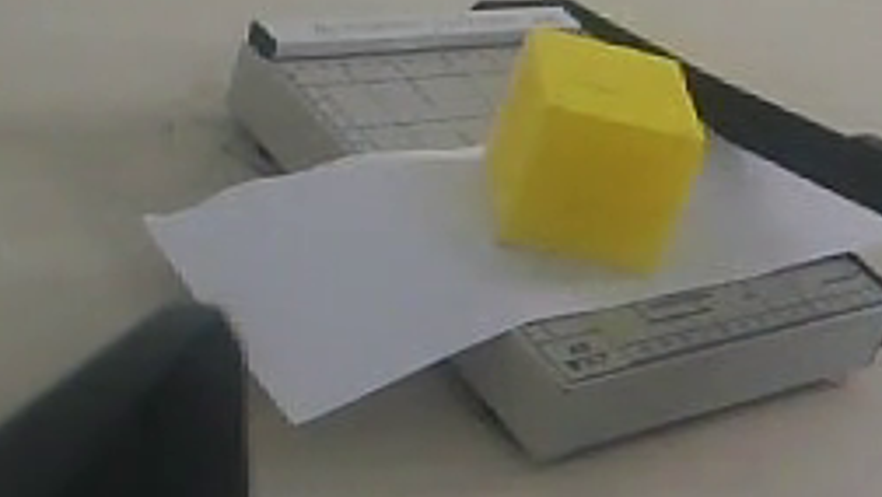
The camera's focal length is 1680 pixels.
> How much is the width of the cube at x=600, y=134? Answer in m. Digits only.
0.075
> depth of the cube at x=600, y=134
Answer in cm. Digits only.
59.4
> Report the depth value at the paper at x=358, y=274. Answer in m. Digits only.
0.574
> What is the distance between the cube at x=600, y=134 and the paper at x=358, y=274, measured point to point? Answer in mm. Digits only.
96
